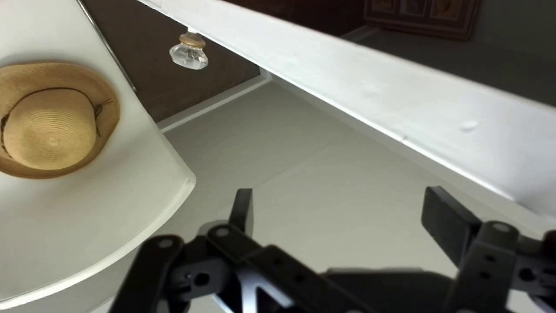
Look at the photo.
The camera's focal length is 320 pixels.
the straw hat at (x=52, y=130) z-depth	67 centimetres
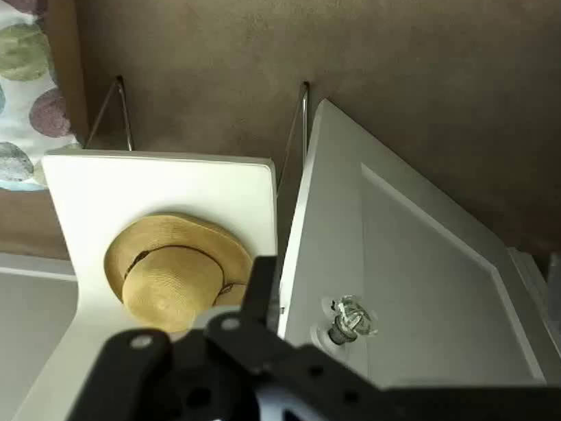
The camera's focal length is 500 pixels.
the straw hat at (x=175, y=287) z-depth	95 centimetres
